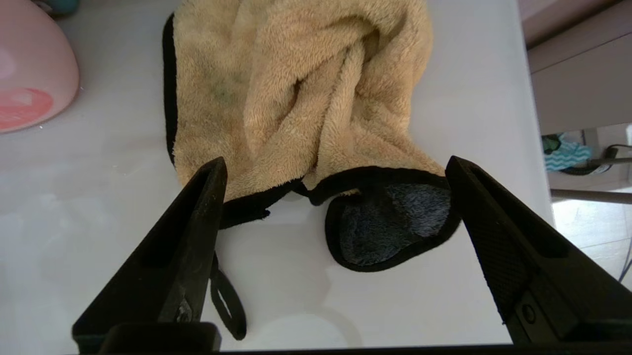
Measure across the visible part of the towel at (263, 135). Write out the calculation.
True size ≈ 13.2 cm
Edge pixels: (167, 135), (409, 135)
Size in the image = 409 - 167 = 242 px
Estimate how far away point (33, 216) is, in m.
0.166
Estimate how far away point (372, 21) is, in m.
0.140
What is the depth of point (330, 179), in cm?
13.9
